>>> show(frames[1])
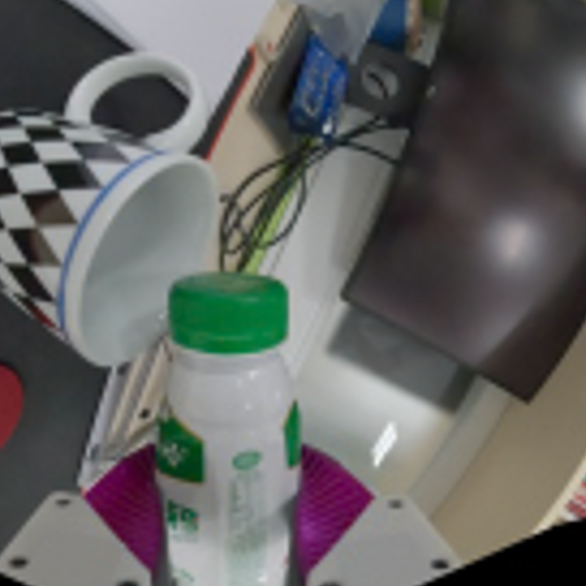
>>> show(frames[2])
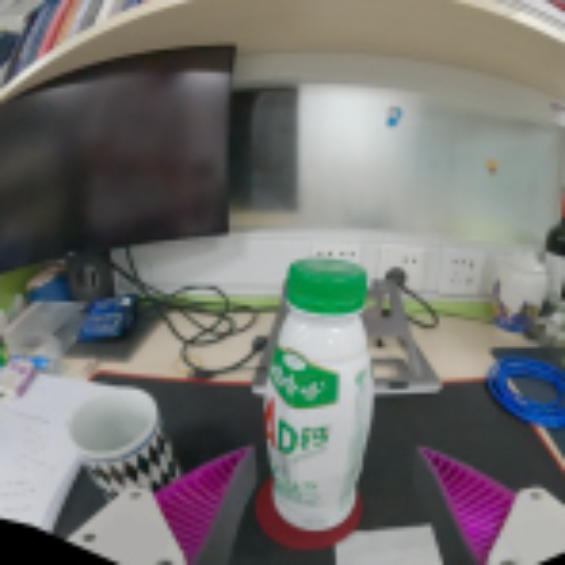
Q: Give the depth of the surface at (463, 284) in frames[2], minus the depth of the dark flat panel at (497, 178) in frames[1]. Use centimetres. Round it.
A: 18cm
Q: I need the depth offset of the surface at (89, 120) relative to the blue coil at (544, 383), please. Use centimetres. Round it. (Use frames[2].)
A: 7cm
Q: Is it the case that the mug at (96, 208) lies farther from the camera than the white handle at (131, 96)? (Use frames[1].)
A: no
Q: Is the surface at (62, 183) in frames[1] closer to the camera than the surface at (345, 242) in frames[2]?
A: yes
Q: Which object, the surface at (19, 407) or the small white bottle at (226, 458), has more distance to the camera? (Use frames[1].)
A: the surface at (19, 407)
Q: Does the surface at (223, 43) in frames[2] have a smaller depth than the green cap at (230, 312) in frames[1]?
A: no
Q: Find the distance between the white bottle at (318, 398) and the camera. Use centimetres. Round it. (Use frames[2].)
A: 15cm
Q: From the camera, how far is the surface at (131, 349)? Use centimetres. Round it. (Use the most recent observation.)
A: 48cm
